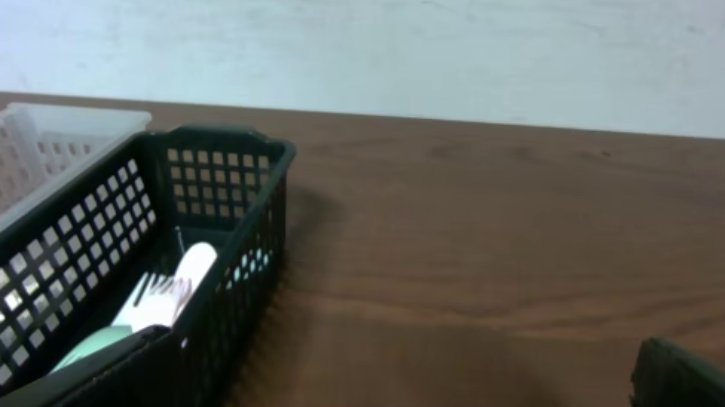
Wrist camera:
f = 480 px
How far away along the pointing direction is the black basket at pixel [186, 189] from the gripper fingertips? approx. 274 millimeters
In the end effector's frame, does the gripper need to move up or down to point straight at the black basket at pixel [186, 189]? down
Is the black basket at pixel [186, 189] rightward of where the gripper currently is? no
